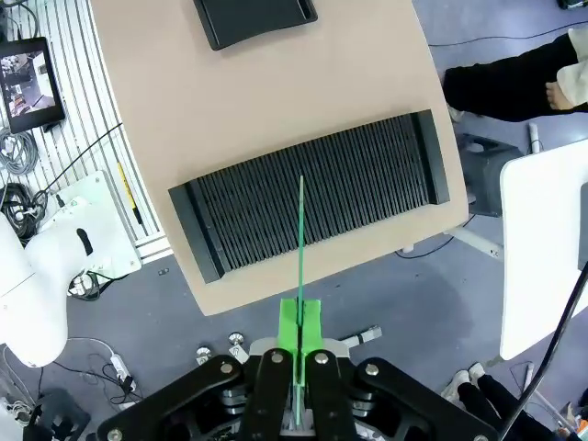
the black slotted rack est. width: 177mm
